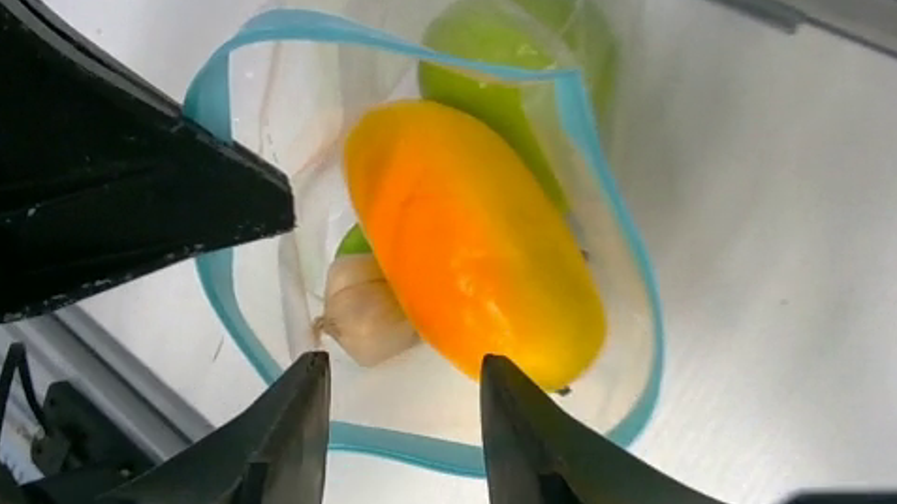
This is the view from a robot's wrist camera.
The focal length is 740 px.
Operator: right or left: gripper position relative to the yellow fruit at 482,260 in the photo?
Robot: Left.
Operator: Is the end effector offset to the right relative to the green fruit at 356,241?
Robot: Yes.
Operator: Is it true that advancing the gripper 10 cm would make its fingertips overshoot the yellow fruit at 482,260?
Robot: Yes.
